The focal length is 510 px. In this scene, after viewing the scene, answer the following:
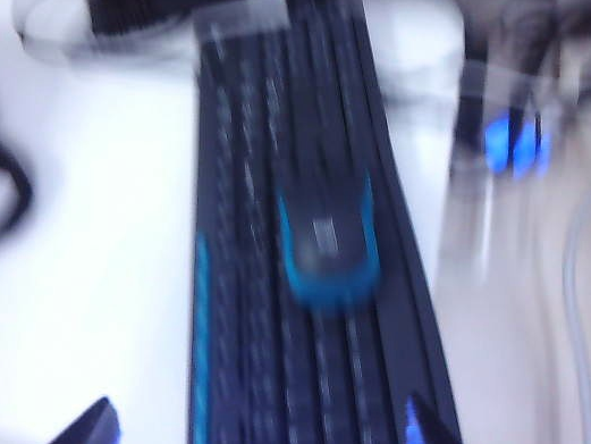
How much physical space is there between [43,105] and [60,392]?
263 millimetres

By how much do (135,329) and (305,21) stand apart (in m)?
0.281

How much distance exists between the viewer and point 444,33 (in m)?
0.433

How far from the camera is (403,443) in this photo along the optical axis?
26.9 cm

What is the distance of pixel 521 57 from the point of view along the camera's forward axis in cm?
44.8

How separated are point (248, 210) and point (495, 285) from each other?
0.190m

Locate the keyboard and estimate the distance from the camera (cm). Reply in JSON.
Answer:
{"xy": [264, 318], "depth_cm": 31.4}

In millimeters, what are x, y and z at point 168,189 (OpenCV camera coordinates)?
(-99, -26, 405)

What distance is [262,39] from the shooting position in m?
0.433

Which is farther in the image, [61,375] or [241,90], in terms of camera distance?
[241,90]

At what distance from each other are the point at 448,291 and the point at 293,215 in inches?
5.90

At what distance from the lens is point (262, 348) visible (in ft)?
1.004

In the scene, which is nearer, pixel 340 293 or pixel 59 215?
pixel 340 293

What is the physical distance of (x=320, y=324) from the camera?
30.4cm

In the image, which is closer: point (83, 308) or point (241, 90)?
point (83, 308)

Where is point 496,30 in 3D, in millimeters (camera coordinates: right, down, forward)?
(178, -170, 449)

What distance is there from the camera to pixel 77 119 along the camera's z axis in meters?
0.457

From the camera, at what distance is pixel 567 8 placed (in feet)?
1.458
